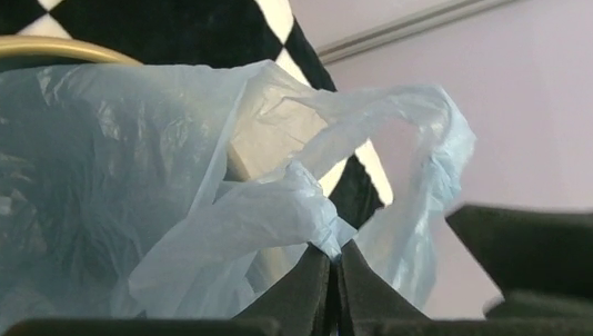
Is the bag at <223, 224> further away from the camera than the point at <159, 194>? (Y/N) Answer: N
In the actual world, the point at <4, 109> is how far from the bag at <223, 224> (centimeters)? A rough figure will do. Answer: Around 12 cm, point to point.
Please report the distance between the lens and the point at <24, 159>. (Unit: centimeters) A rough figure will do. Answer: 23 cm or so.
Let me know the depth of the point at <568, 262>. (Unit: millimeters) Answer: It's 206 mm away.
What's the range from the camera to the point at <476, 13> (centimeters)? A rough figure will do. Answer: It's about 80 cm away.
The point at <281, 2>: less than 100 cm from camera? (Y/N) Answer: Y
